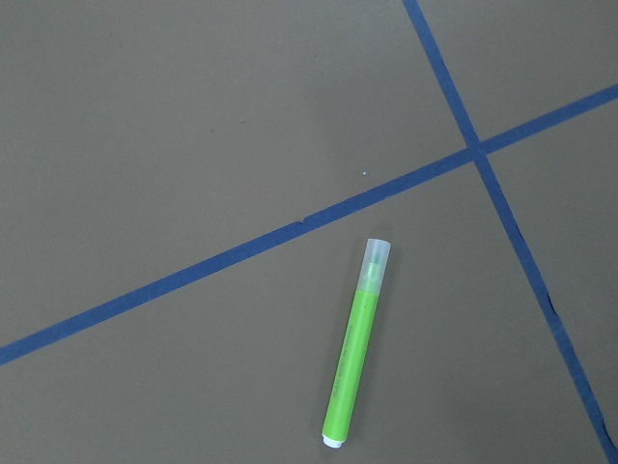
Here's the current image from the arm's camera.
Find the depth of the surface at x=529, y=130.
0.323 m
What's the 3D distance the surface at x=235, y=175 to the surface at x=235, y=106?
0.047 m
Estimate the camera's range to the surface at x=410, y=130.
0.314 m
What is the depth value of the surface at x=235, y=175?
0.299 m
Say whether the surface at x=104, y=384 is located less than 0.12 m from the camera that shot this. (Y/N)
N
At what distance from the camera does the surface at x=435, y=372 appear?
0.301 m
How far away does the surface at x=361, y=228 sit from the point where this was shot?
0.305 m
